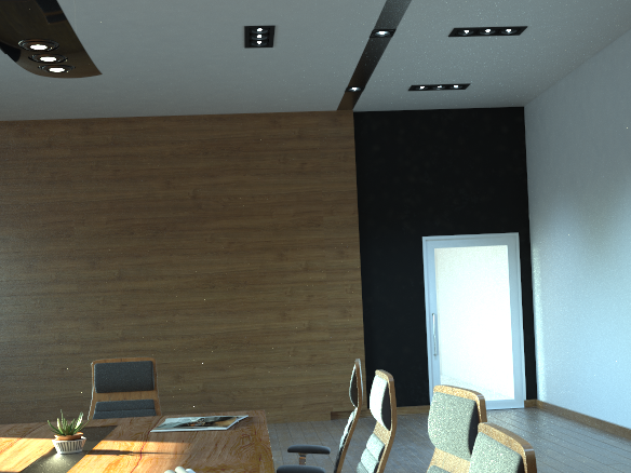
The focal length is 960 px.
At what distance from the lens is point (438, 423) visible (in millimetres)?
2959

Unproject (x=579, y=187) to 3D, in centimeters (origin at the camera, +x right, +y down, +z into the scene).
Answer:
(276, -51, 1003)

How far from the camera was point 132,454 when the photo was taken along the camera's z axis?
403cm

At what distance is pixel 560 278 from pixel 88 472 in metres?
7.98

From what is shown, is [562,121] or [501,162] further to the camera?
[501,162]

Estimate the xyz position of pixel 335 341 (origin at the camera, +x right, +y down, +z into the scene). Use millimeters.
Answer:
(241, 1266, 11436)

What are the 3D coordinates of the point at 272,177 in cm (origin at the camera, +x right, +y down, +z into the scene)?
(-51, -70, 1153)

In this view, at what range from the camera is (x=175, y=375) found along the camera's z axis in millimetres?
11276

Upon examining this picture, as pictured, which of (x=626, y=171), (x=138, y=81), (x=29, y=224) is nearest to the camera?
(x=626, y=171)

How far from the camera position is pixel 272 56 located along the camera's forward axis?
29.7ft

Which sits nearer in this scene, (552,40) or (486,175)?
(552,40)

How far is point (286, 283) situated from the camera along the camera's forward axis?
37.6ft

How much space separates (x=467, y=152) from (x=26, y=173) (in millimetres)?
5272

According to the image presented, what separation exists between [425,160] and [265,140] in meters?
1.96

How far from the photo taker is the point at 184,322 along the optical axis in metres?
11.3

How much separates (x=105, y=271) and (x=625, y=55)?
6194 millimetres

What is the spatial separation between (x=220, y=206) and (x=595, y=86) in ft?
14.7

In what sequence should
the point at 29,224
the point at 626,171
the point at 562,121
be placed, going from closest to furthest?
the point at 626,171 < the point at 562,121 < the point at 29,224

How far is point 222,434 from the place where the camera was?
4521 millimetres

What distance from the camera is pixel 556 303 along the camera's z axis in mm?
10849

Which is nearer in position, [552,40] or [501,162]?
[552,40]

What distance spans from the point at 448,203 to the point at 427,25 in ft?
12.6

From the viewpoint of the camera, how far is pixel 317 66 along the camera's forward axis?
947 centimetres
